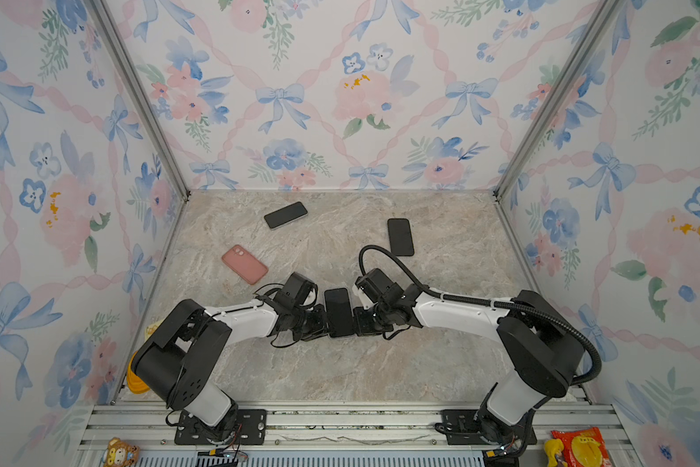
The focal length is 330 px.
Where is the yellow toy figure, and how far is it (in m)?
(554, 447), 0.707 m
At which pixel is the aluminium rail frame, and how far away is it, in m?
(303, 438), 0.745 m
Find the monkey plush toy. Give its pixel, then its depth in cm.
(118, 455), 69.4 cm
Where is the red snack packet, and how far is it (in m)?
(585, 452), 0.715 m
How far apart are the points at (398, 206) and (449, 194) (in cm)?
21.5
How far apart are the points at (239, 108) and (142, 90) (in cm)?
27.0
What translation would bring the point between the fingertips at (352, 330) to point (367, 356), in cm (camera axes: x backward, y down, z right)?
2.3, 6.2, 3.6
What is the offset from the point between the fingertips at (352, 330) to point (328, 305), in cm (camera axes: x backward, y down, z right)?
-5.6, -5.2, -6.5
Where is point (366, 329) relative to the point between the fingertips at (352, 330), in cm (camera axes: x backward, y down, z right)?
9.8, -3.2, 2.4
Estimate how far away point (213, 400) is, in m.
0.59
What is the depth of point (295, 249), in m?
1.08
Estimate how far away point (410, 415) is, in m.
0.79
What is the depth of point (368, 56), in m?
0.90
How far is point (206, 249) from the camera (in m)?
1.07
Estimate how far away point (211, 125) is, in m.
1.06
